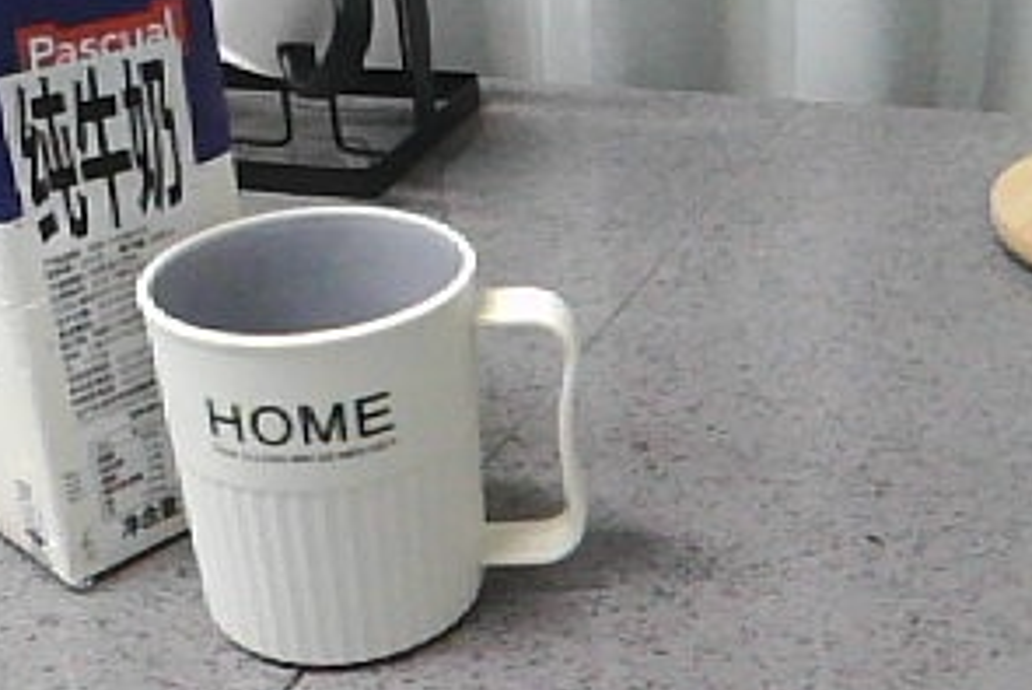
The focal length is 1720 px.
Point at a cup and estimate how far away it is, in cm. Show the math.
Location: (320, 502)
Edge pixels: (335, 209), (428, 637)
Apparent span = √((428 − 335)² + (637 − 209)²) = 438 px
Actual span ≈ 11.3 cm
Depth = focal length × actual span / apparent span = 1720 × 11.3 / 438 = 44.4 cm
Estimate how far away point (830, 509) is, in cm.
49.4
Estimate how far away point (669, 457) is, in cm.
52.5
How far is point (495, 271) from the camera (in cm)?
65.3
